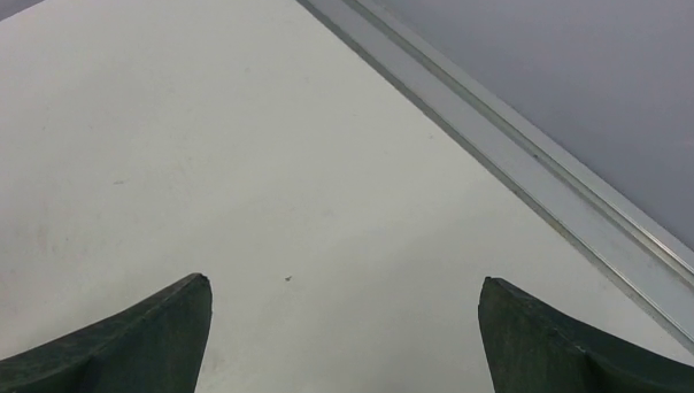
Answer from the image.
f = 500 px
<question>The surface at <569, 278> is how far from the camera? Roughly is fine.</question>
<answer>roughly 10 inches</answer>
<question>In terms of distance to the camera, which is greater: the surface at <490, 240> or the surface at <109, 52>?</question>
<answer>the surface at <109, 52></answer>
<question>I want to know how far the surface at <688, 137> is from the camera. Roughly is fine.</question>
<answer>roughly 10 inches</answer>
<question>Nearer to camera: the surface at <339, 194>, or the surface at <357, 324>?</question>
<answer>the surface at <357, 324></answer>
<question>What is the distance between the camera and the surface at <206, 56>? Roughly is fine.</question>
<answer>roughly 15 inches</answer>
